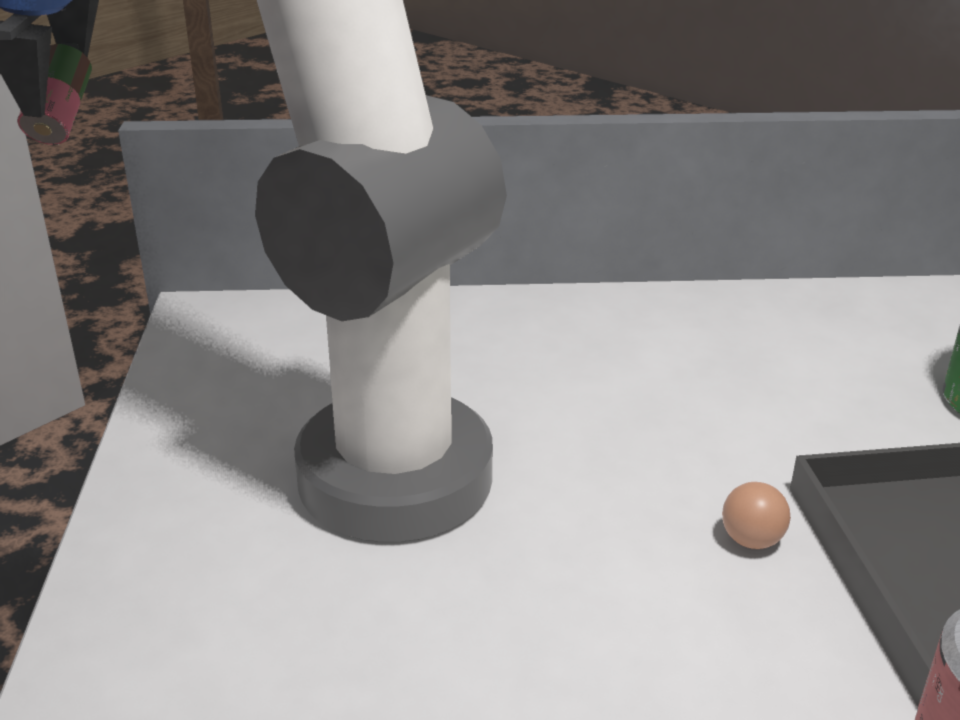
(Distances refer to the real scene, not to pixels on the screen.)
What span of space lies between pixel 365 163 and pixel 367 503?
0.677 ft

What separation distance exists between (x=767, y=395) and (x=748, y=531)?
7.32 inches

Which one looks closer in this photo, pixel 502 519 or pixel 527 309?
pixel 502 519

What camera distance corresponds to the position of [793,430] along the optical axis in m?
0.773

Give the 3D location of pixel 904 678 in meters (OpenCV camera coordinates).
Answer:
(0.222, 0.166, 0.579)

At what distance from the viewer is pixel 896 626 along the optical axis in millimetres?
584

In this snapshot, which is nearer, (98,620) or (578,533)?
(98,620)

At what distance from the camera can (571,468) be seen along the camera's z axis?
735mm

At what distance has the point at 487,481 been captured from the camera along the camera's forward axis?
2.284 ft

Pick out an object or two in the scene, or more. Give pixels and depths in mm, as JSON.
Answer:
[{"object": "ball", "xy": [756, 515], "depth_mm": 645}]

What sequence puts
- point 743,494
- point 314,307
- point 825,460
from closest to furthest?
point 314,307, point 743,494, point 825,460

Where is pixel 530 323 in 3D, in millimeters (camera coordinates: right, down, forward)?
(41, -30, 897)

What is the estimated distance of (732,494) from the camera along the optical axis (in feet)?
2.169

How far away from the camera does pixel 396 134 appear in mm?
573

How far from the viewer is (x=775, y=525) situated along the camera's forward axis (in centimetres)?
64.6

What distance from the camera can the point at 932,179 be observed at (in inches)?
36.32

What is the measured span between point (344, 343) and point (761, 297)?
1.440 feet

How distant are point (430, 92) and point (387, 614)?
3.241 metres
